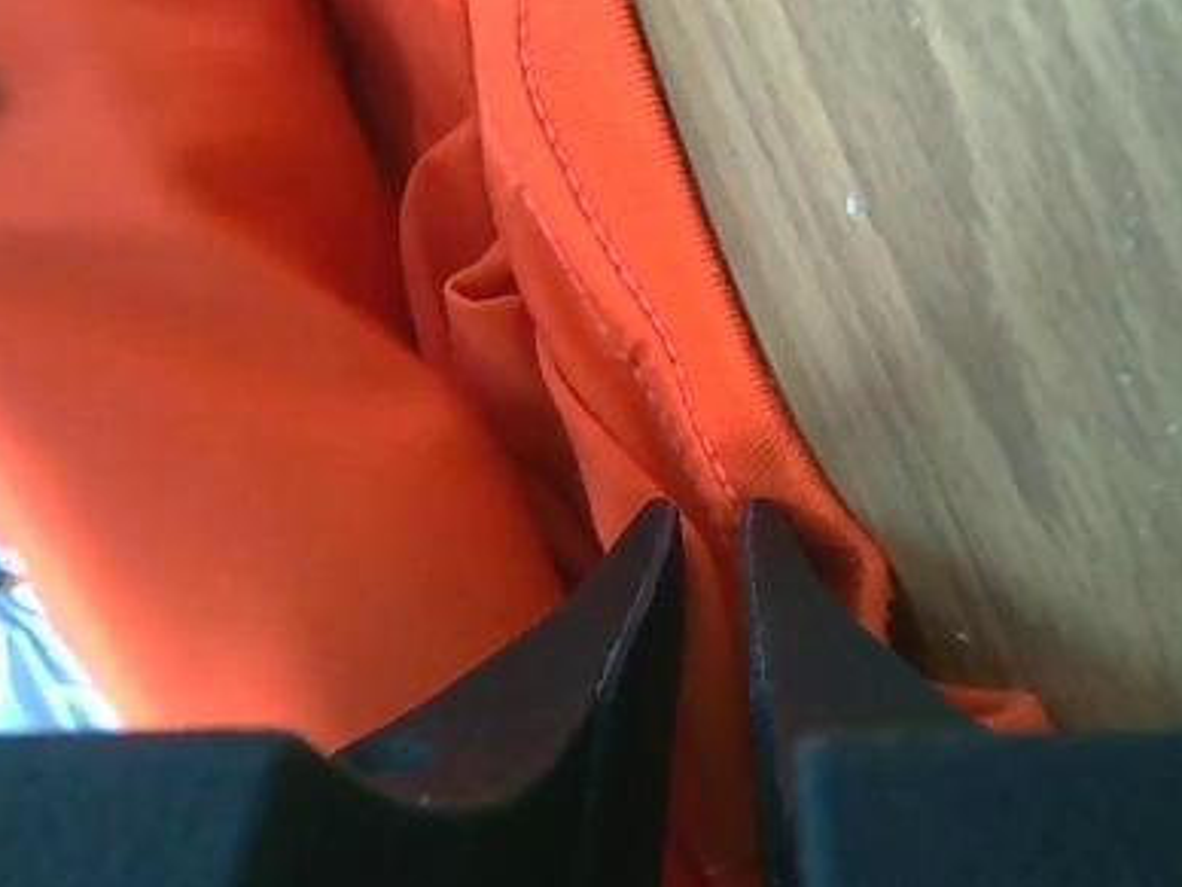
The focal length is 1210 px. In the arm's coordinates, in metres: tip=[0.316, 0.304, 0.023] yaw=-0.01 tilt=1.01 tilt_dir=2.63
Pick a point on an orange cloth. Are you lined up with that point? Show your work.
Orange cloth: at (293, 455)
Going straight down, the gripper lands at: (713, 527)
Error right in the image: about -0.019 m
Error up in the image: about 0.017 m
Image right, in the arm's axes = (cos(yaw), sin(yaw)) = (cos(-0.01), sin(-0.01)) = (1.000, -0.010)
Image up, in the arm's axes = (-sin(yaw), cos(yaw)) = (0.010, 1.000)
Move = error right * image right + error up * image up = -0.019 * (1.000, -0.010) + 0.017 * (0.010, 1.000) = (-0.019, 0.017) m
New position = tip + move = (0.316, 0.304) + (-0.019, 0.017) = (0.297, 0.321) m
Distance to move = sqrt((-0.019)^2 + 0.017^2) = 0.025 m
Lined up (within 0.02 m)? 0.025 >= 0.02, so no
